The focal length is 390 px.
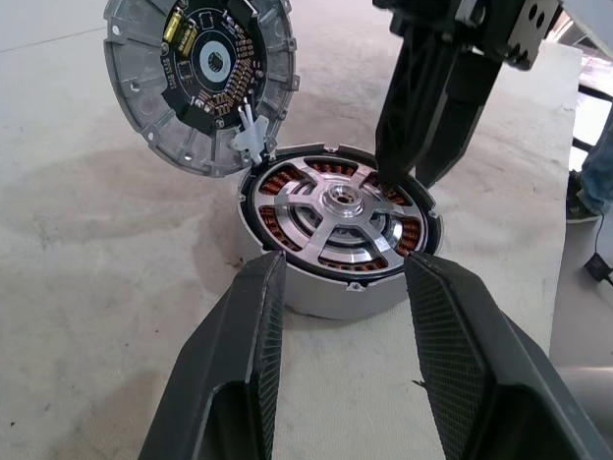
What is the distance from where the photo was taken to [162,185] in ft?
0.71

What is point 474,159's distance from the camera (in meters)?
0.29

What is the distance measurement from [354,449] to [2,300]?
14.9 centimetres

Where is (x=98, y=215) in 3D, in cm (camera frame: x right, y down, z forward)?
(-10.4, -0.7, 19.5)

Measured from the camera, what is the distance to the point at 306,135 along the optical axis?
27.7 cm

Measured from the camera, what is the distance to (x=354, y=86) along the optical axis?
0.35 metres

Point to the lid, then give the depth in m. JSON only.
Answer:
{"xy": [199, 76], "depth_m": 0.170}

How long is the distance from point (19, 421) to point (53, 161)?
14.4 centimetres

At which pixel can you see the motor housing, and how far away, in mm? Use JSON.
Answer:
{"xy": [339, 240], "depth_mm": 168}

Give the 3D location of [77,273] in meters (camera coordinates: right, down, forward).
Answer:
(-0.100, 0.019, 0.170)

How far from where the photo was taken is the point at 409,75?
169 millimetres

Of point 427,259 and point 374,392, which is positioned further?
point 374,392

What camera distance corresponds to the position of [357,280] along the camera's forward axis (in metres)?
0.15

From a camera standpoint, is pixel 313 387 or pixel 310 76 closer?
pixel 313 387

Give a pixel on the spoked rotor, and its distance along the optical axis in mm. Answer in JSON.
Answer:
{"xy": [341, 208], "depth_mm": 180}

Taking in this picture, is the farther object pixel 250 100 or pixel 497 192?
pixel 497 192

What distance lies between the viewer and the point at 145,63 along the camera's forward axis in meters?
0.15

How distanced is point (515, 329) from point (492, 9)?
14.1 centimetres

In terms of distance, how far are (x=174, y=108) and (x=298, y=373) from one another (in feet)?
0.41

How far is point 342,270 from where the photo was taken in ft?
0.51
